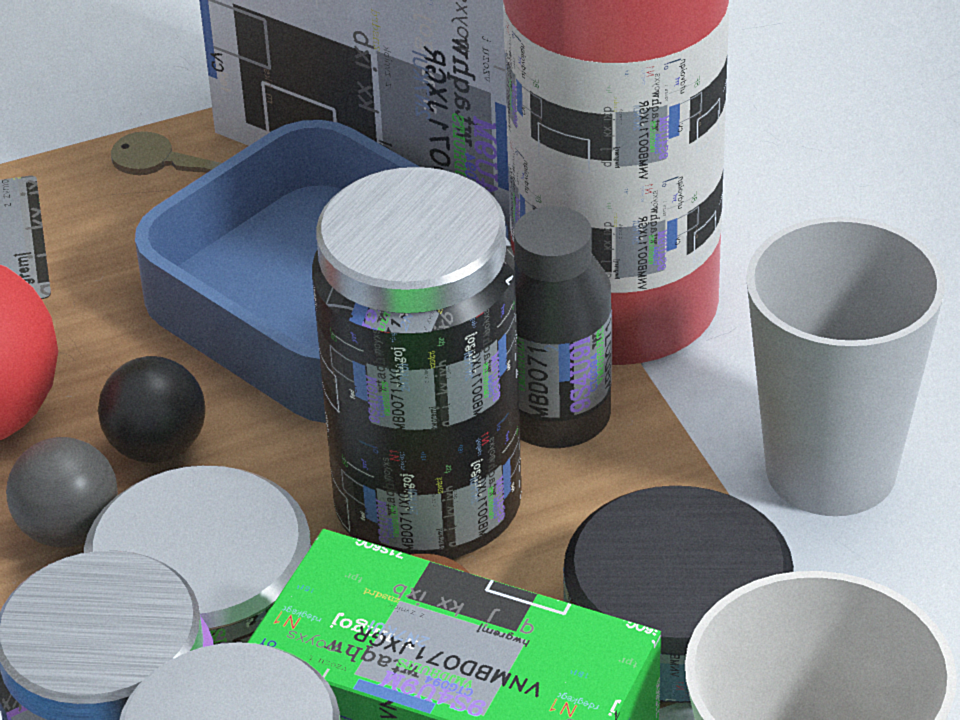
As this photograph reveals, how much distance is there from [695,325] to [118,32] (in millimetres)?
354

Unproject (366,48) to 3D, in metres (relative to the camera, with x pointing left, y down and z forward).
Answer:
(0.048, -0.133, 1.186)

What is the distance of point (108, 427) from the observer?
1.10 meters

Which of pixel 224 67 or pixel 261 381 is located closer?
pixel 261 381

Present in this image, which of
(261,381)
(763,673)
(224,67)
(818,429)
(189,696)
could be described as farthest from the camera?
(224,67)

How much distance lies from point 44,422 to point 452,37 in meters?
0.23

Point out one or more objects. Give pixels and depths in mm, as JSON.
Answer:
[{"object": "ball", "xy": [59, 490], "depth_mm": 1058}, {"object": "key", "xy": [153, 155], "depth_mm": 1263}]

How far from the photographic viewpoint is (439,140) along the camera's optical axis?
1.20 meters

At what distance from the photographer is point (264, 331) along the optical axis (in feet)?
3.69

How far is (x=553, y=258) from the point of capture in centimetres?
106.2

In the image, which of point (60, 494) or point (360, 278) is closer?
point (360, 278)

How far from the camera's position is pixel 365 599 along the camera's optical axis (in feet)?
3.15

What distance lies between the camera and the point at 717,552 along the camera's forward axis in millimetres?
1026

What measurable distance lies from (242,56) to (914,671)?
453 mm

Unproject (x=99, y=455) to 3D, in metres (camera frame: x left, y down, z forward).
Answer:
(0.147, 0.037, 1.075)

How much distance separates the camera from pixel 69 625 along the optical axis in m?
0.88

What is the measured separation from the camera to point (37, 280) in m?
1.21

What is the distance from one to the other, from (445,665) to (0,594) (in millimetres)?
218
